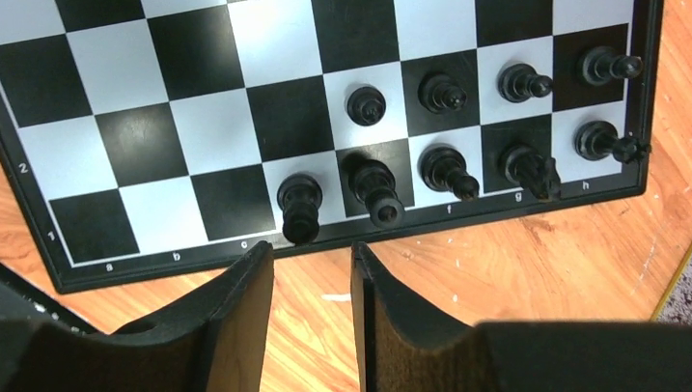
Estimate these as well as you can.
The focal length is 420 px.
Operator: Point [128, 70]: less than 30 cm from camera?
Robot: Yes
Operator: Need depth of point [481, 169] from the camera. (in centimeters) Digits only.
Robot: 18.5
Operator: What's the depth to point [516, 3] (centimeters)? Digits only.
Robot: 16.5
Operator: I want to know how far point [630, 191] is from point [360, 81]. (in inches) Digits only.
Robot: 5.4
